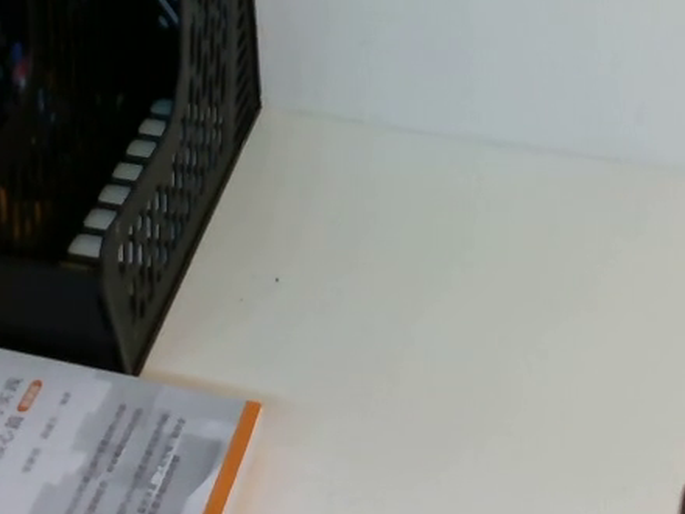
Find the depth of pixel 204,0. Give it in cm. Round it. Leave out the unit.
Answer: 54
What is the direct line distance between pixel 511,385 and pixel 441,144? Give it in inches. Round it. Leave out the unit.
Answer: 8
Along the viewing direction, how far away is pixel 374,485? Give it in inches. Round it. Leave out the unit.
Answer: 19
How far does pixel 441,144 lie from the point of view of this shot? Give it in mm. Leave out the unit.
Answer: 667
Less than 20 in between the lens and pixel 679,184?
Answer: no
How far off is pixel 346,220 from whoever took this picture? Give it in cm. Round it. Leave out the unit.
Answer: 61
